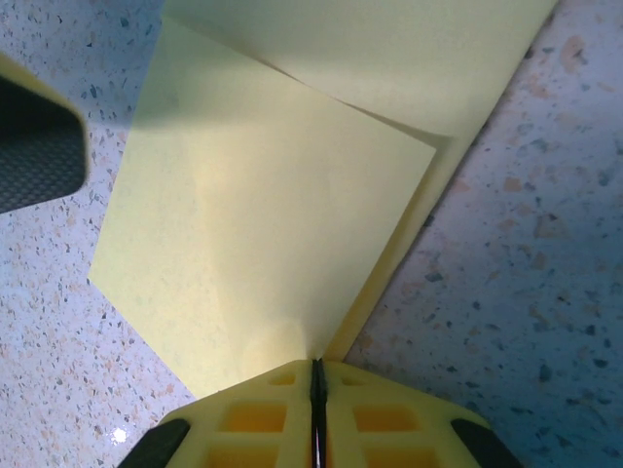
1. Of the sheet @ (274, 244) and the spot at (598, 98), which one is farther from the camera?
The sheet @ (274, 244).
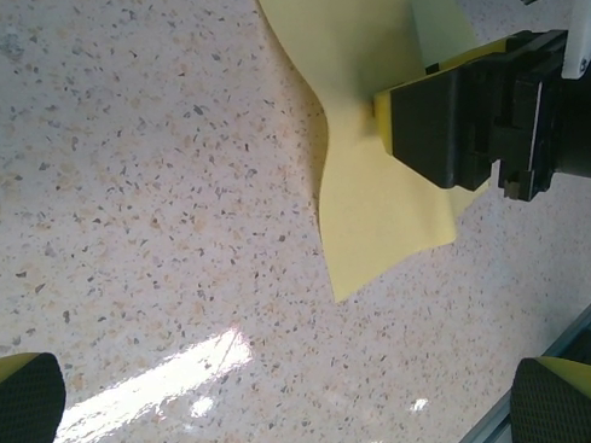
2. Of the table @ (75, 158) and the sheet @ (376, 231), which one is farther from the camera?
The sheet.
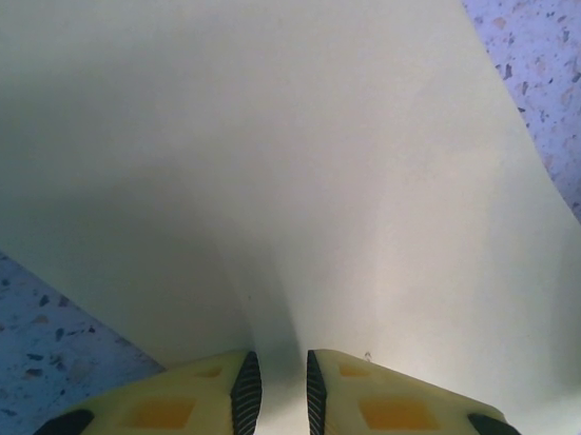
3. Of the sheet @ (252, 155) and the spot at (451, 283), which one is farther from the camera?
The spot at (451, 283).
